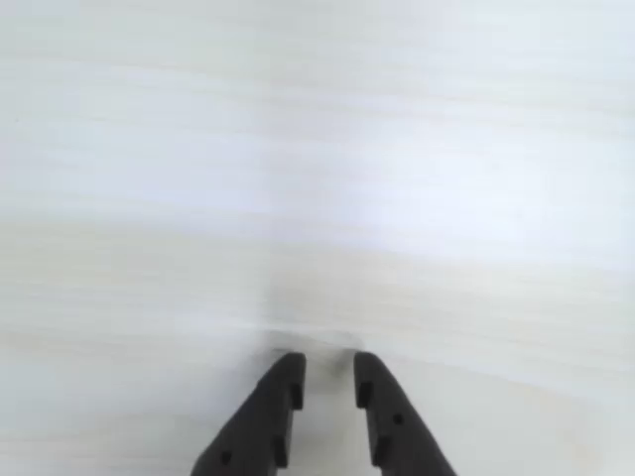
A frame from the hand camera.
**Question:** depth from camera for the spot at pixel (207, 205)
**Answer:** about 0.131 m

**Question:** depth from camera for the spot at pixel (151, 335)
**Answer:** about 0.132 m

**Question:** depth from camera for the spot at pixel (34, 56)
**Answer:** about 0.133 m

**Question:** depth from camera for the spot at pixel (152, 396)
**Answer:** about 0.133 m

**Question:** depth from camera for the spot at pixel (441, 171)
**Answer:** about 0.128 m

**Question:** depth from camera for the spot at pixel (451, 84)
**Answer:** about 0.128 m

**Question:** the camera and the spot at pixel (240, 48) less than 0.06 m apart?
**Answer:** no

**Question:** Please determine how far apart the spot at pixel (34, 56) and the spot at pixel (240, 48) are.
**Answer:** about 0.081 m

